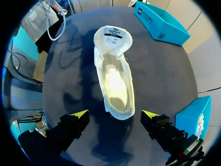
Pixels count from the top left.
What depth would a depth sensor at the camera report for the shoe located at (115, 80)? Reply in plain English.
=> Close to 23.6 centimetres.
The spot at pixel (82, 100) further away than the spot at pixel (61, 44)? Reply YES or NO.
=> NO
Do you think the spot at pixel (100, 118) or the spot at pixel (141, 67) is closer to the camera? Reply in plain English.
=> The spot at pixel (100, 118) is closest.
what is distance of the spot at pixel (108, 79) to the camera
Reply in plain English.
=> About 23.2 centimetres.
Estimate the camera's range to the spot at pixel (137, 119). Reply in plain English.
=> Around 23.4 centimetres.
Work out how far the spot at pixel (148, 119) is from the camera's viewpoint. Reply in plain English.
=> 7.7 centimetres, roughly.
